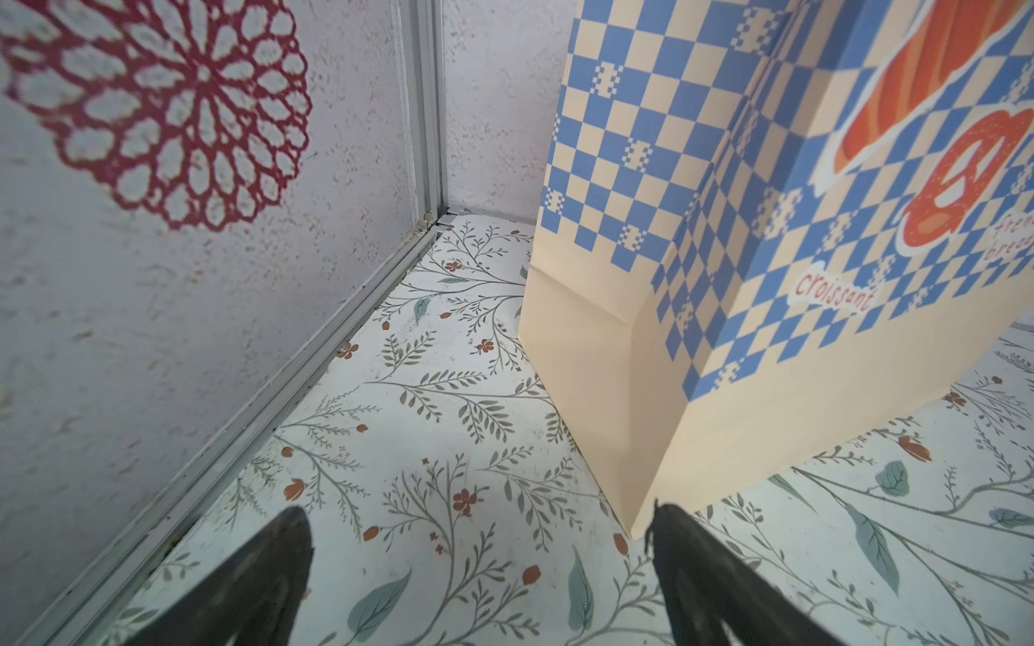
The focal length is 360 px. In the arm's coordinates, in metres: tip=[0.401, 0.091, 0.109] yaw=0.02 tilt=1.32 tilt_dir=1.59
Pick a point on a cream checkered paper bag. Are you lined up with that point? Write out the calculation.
Cream checkered paper bag: at (784, 236)
Where the gripper would land if lowered straight down: (482, 628)
Error right in the picture ≈ 0.088 m
Error up in the picture ≈ 0.055 m
Picture right, in the arm's axes = (cos(yaw), sin(yaw)) = (cos(0.02), sin(0.02)) = (1.000, 0.020)
Picture up, in the arm's axes = (-sin(yaw), cos(yaw)) = (-0.020, 1.000)
Move = error right * picture right + error up * picture up = 0.088 * (1.000, 0.020) + 0.055 * (-0.020, 1.000) = (0.087, 0.057) m
Target = tip + move = (0.401, 0.091) + (0.087, 0.057) = (0.488, 0.148) m
Distance to move = sqrt(0.087^2 + 0.057^2) = 0.104 m
Lined up (within 0.02 m)? 0.104 >= 0.02, so no
